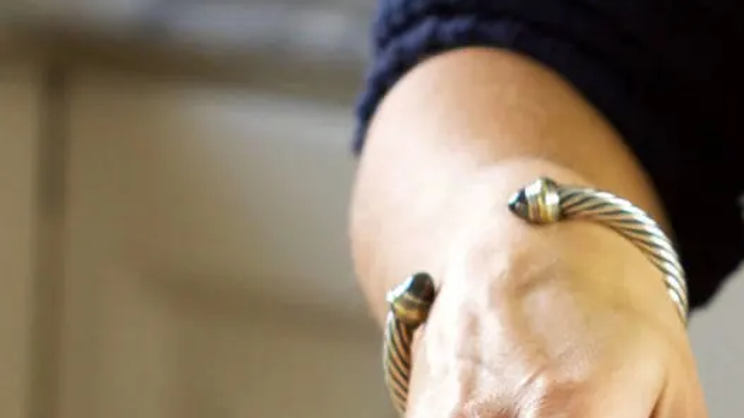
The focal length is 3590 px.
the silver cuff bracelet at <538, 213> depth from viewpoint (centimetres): 87
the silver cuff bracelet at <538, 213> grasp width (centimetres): 7
